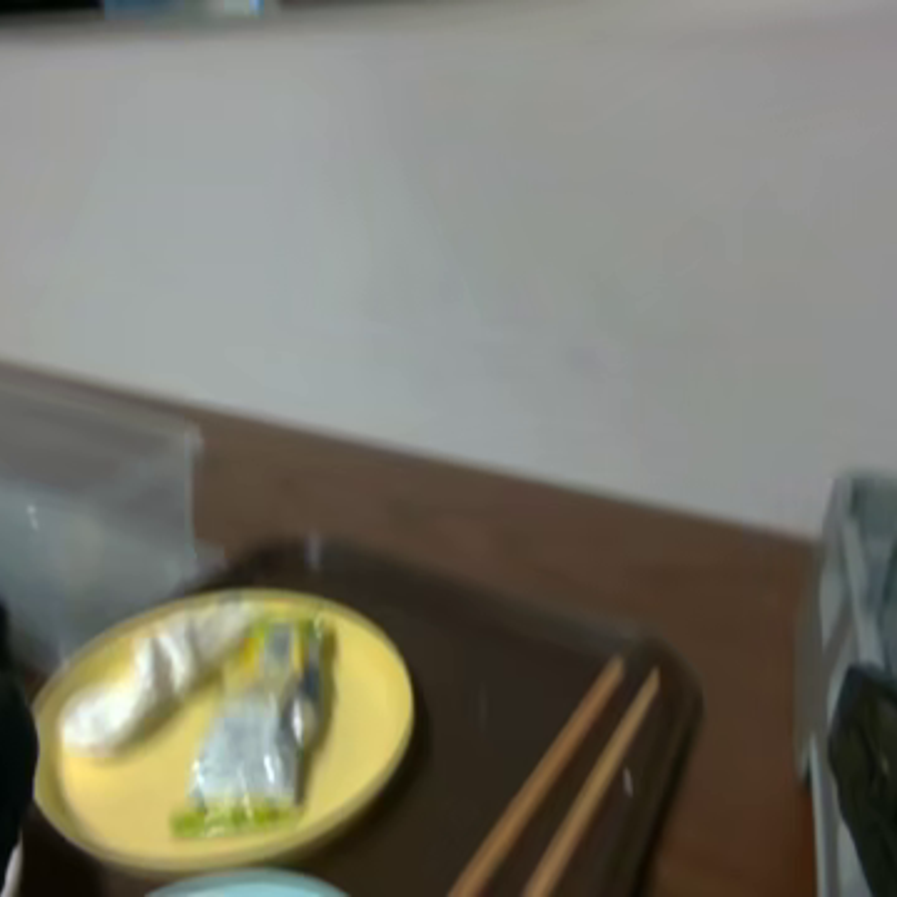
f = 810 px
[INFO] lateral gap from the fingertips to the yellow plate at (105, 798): Left 14.2 cm.
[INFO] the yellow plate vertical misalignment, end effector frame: Down 22.7 cm.
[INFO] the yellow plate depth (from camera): 36.6 cm.
